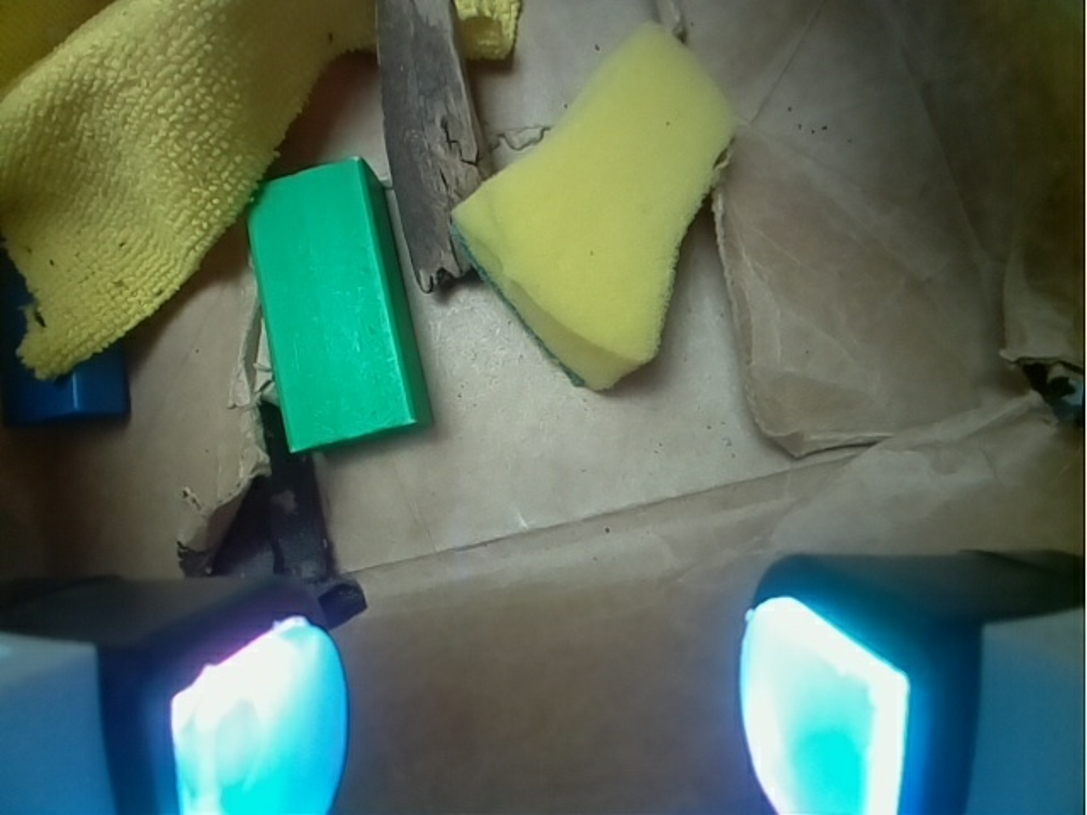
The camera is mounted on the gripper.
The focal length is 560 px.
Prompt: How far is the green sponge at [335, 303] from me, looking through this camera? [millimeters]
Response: ~118 mm

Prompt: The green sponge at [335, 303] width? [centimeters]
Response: ~3.1 cm

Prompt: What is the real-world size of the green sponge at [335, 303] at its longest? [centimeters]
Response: ~6.0 cm

